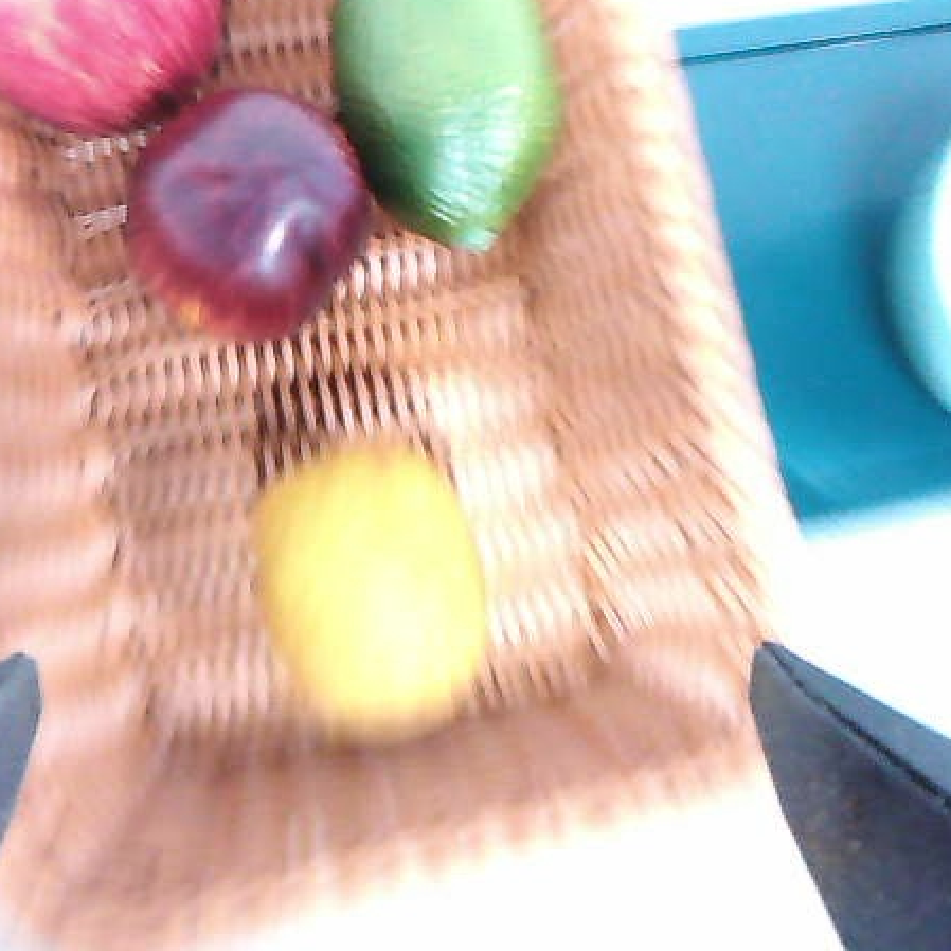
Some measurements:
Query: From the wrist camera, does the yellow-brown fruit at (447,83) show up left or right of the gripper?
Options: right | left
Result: right
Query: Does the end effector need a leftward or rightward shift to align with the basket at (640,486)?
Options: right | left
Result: right
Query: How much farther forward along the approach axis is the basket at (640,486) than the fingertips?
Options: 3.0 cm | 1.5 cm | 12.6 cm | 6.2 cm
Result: 12.6 cm
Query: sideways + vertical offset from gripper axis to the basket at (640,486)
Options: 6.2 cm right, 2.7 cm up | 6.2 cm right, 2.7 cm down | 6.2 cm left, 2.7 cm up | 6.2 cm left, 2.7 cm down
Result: 6.2 cm right, 2.7 cm down
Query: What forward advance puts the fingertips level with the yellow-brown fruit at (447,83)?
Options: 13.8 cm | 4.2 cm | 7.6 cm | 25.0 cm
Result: 13.8 cm
